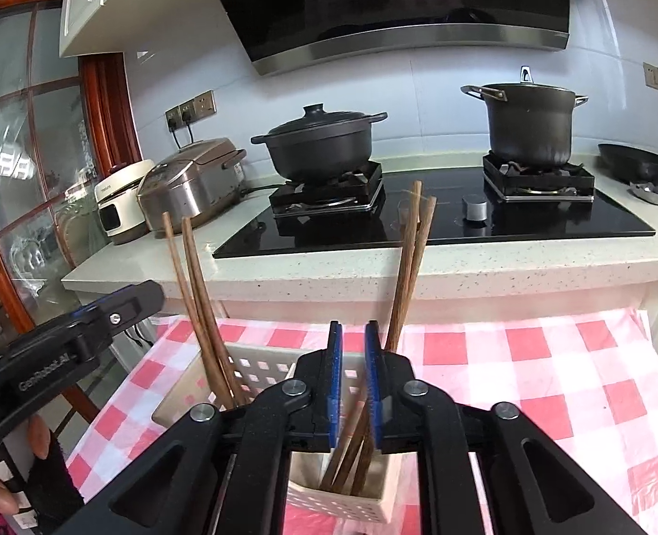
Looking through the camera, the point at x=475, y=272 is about 12 inches away.
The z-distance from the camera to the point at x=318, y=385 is 3 inches.
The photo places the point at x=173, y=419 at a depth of 6 inches.
